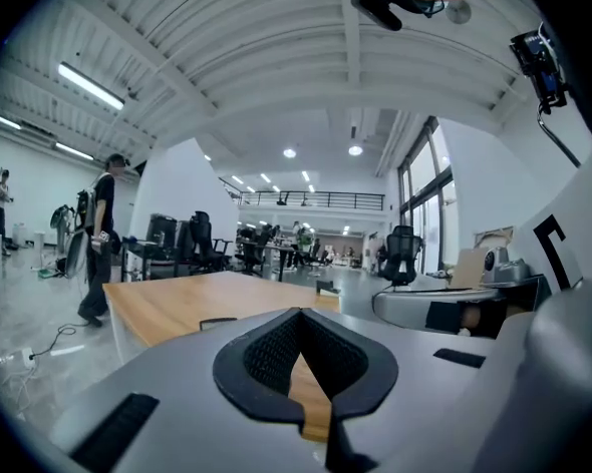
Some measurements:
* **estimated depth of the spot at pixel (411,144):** 12.8 feet
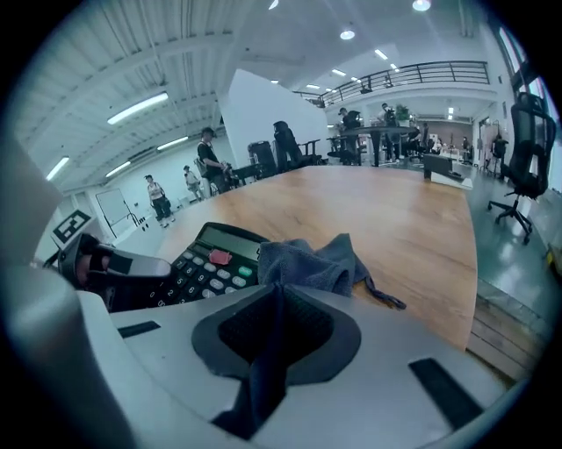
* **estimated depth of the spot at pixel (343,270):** 0.4 feet
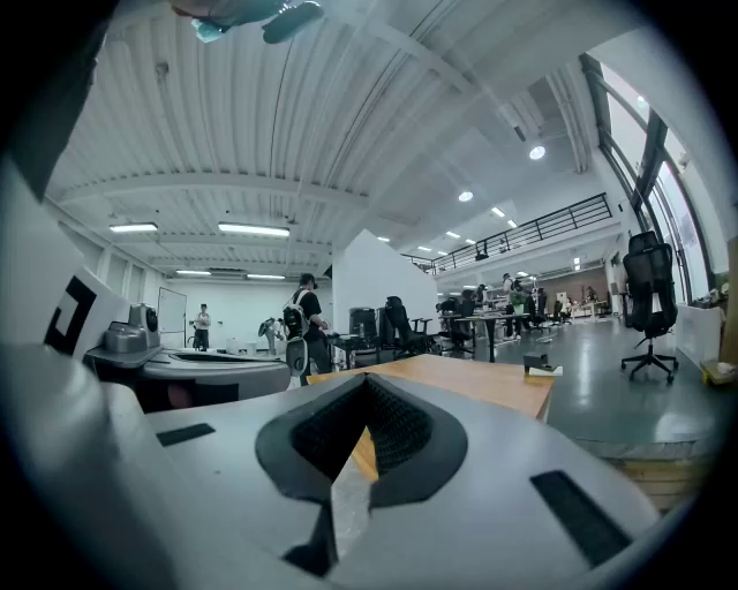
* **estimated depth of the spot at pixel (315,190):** 6.8 feet
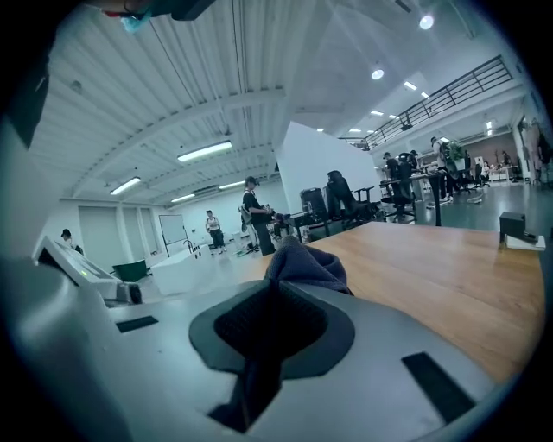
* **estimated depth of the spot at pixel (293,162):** 10.8 feet
